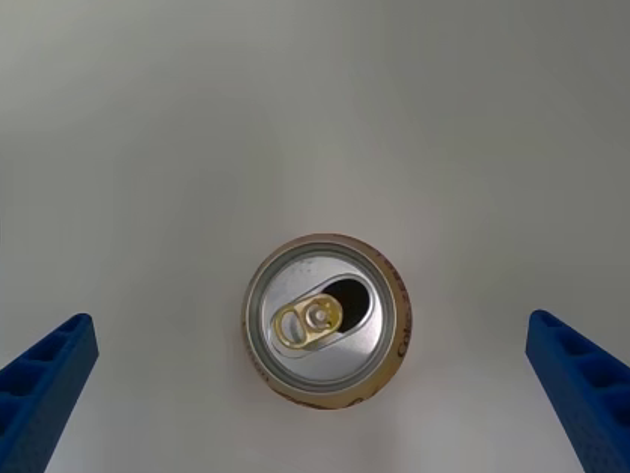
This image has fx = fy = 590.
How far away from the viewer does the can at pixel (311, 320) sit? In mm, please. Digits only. 214
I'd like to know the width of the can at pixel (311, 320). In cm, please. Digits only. 6.3
